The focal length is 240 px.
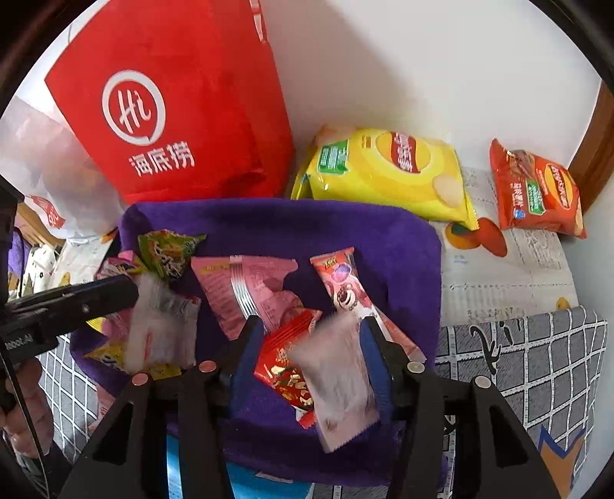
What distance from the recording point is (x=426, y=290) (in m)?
0.156

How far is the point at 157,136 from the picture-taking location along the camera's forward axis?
0.161 meters

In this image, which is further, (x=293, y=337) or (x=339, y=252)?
(x=339, y=252)

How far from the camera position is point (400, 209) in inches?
7.29

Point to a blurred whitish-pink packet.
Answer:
(338,379)

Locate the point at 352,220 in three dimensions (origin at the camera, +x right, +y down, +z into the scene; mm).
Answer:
(35, -35, 196)

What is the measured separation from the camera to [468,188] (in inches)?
9.47

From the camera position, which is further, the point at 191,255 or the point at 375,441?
the point at 191,255

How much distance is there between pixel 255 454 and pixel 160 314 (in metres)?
0.128

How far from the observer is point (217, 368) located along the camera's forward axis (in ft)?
0.243

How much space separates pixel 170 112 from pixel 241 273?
147mm

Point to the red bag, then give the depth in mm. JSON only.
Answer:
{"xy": [184, 114], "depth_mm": 142}

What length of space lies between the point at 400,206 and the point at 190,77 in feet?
0.671

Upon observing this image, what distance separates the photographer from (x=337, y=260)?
0.187m

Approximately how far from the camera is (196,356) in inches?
6.69

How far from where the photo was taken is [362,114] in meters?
0.238

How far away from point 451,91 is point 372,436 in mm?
340

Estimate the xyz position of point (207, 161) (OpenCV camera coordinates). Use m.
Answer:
(-0.094, -0.090, 0.184)

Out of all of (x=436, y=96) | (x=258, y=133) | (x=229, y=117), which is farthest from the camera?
(x=436, y=96)
